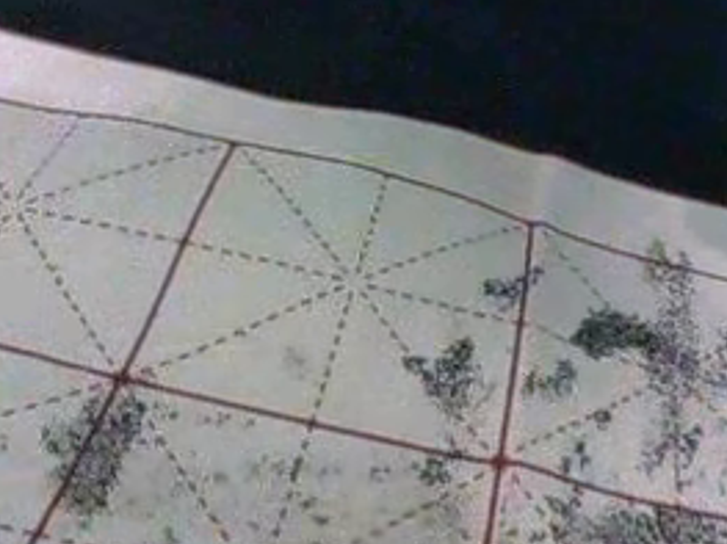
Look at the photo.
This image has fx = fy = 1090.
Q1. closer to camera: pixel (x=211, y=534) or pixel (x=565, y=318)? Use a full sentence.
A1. Of pixel (x=211, y=534) and pixel (x=565, y=318), the camera is closer to pixel (x=211, y=534).

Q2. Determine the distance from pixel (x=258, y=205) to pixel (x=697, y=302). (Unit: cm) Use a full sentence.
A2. A string stretched from pixel (x=258, y=205) to pixel (x=697, y=302) would measure 14.1 centimeters.

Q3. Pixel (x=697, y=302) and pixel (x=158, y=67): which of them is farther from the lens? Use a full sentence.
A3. Between pixel (x=697, y=302) and pixel (x=158, y=67), the object deeper in the scene is pixel (x=158, y=67).

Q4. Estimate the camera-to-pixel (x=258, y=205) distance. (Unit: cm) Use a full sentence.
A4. Pixel (x=258, y=205) sits 34.0 centimeters from the camera.

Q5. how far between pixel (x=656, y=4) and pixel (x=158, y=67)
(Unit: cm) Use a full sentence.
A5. The segment joining pixel (x=656, y=4) and pixel (x=158, y=67) has a length of 23.0 centimeters.

